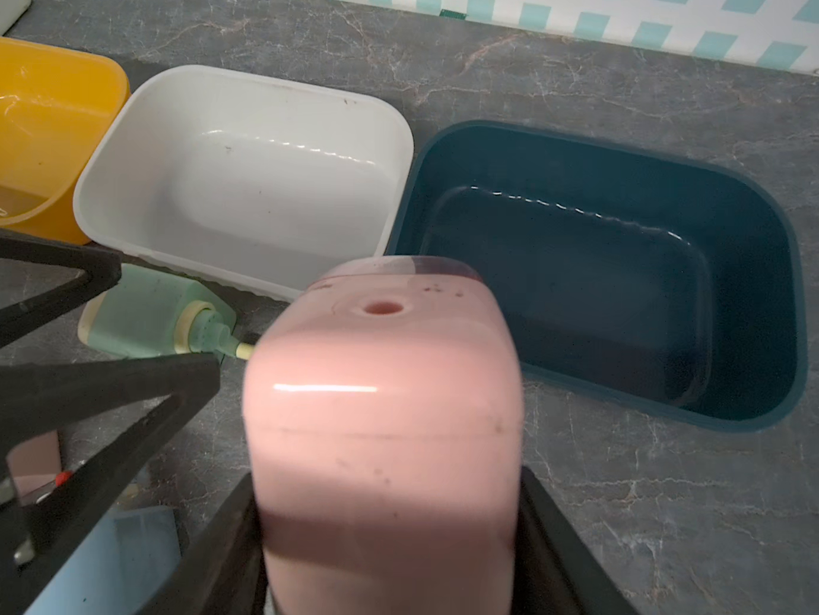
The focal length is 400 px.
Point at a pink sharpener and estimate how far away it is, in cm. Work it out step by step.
Location: (383, 390)
Opposite edges: (250, 450), (520, 450)
Apparent size = 520 - 250 = 270 px
True size ~ 4.8 cm
Depth = focal length * true size / apparent size = 400 * 4.8 / 270 = 7.1 cm
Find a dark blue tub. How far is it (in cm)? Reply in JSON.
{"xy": [632, 254], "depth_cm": 32.1}
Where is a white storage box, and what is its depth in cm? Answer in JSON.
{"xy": [244, 174], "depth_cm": 37.8}
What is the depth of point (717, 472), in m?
0.26
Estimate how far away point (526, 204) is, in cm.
34.5
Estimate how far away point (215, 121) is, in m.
0.39
